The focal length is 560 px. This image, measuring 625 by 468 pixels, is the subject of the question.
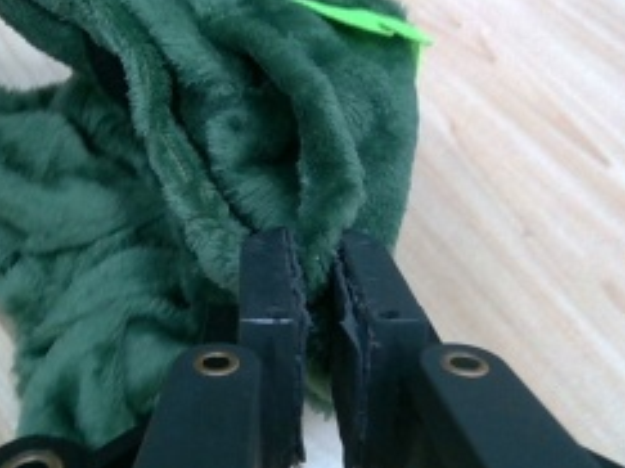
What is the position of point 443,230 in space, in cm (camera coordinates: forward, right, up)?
(22.6, 5.1, 0.1)

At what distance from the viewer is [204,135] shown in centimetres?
12.3

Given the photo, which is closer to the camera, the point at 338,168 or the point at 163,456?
the point at 163,456

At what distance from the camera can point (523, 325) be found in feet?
0.704

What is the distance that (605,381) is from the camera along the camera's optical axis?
21.2 cm

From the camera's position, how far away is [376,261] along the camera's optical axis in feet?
0.303

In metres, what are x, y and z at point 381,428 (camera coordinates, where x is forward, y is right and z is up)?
(0.078, 0.009, -0.027)

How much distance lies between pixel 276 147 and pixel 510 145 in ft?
0.548

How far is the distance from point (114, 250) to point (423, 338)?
11.8cm

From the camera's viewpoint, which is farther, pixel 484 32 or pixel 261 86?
pixel 484 32

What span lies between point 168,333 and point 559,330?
0.147m

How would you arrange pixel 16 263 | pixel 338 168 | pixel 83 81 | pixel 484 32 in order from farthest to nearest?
pixel 484 32
pixel 83 81
pixel 16 263
pixel 338 168

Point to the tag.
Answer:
(358, 16)

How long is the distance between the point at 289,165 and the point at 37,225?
88 millimetres

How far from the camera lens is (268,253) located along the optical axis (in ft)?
0.308

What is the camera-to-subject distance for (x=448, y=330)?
0.674 feet

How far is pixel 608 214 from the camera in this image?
0.251 m

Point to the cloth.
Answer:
(142, 173)

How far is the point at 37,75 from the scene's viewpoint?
0.705 feet
